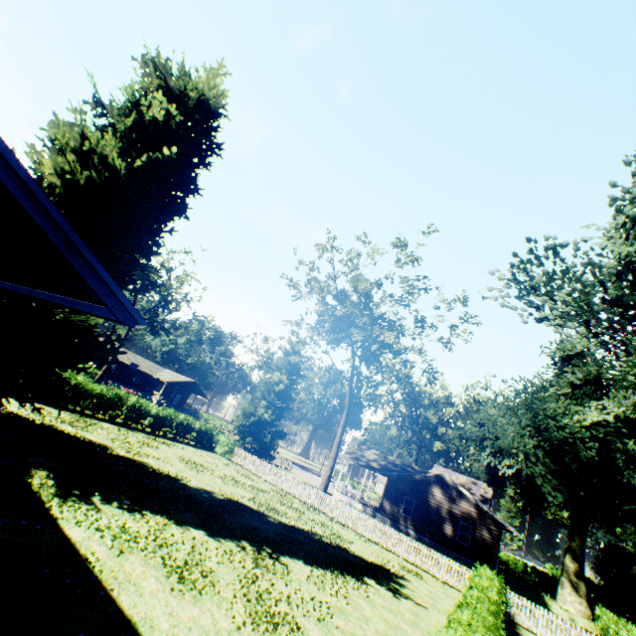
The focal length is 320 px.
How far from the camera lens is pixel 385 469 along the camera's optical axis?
33.6m

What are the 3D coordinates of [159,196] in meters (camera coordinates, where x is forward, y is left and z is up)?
(15.36, 7.66, 5.88)

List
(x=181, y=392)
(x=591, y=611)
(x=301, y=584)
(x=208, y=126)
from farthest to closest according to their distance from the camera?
(x=181, y=392)
(x=591, y=611)
(x=208, y=126)
(x=301, y=584)

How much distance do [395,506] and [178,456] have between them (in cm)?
2106

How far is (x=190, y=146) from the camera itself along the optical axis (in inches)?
645

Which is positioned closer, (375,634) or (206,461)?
(375,634)

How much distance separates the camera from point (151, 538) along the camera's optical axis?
9164 mm

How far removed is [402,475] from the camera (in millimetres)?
31797

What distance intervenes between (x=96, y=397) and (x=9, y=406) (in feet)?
23.7

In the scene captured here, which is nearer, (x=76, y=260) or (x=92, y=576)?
(x=76, y=260)

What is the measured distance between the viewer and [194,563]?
8656 millimetres

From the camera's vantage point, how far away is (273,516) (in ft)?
57.4

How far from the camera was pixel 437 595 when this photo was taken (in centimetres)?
1625

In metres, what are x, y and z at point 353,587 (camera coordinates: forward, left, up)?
(12.13, -1.35, -10.29)

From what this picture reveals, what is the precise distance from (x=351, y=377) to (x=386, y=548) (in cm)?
1298

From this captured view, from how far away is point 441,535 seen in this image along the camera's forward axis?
1105 inches

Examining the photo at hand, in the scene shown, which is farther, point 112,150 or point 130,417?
point 130,417

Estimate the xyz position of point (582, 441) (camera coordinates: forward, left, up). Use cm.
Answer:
(2683, -2234, -1044)

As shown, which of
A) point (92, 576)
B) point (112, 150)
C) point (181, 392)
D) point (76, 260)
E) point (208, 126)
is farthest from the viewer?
point (181, 392)

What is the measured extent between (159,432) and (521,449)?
34239 mm

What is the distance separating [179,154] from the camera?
16406 mm

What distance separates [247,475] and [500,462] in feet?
85.2

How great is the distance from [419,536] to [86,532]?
29.4 metres
